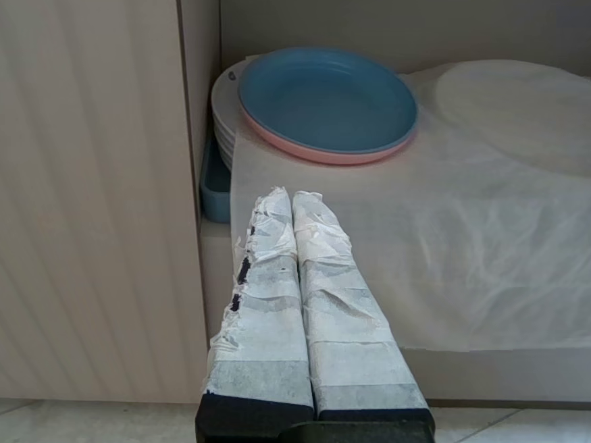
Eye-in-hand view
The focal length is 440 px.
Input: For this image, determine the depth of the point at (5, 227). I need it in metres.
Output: ~0.375 metres
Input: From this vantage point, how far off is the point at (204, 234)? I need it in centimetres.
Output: ~42.7 centimetres
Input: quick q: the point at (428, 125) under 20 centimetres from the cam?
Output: No
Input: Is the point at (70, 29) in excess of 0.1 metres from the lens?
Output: Yes
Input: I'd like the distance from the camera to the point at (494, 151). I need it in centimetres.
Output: ~47.7 centimetres
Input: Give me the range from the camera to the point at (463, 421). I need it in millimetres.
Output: ~748 millimetres
